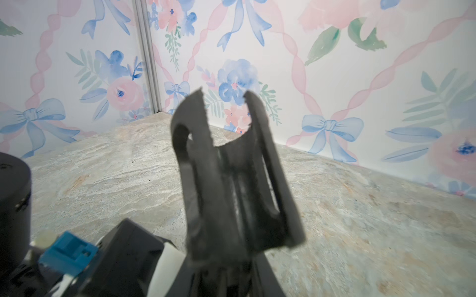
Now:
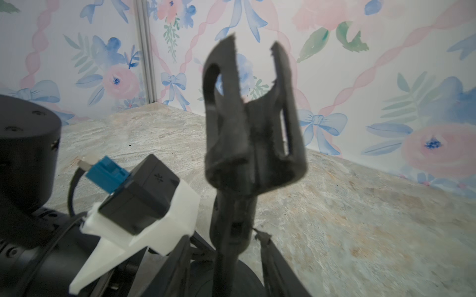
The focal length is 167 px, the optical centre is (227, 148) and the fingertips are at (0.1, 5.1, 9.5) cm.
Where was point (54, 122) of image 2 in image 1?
[23, 176]
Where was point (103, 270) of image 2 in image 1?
out of view
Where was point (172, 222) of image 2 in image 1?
out of view
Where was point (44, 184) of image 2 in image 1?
[16, 245]
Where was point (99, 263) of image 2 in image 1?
out of view
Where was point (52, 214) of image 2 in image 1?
[29, 273]
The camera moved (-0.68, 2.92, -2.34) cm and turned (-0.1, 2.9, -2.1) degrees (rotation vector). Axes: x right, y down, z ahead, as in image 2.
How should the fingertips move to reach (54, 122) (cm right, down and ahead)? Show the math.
Match in image 1: (23, 176)
Lens distortion: small
Corrected for the turn = (23, 176) rotated by (0.1, -2.9, 2.1) degrees = (0, 169)
Shift in x = 0 - 54 = -54 px
Pixels from centre = 0 - 227 = -227 px
Depth = (focal length × move right - pixels from centre × move ahead) / shift = (167 × (-0.68) - (-227) × (-2.34)) / (-54) = (-113.56 - 531.18) / (-54) = -644.74 / (-54) = 11.9 cm
Right of the camera ≈ -12.4 cm
Down from the camera ≈ -1.7 cm
Offset = (right, down, depth) - fingertips = (-12.4, -1.7, 11.9) - (0.1, 5.1, 9.5) = (-12.5, -6.8, 2.4) cm
Would the fingertips close on that exact spot? no
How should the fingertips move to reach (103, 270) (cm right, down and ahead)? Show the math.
Match in image 1: out of view, so can't triangulate
Depth ≈ 10.8 cm
Right of the camera ≈ -8.1 cm
Down from the camera ≈ 7.4 cm
Offset = (right, down, depth) - fingertips = (-8.1, 7.4, 10.8) - (0.1, 5.1, 9.5) = (-8.2, 2.3, 1.3) cm
Would the fingertips close on that exact spot? no
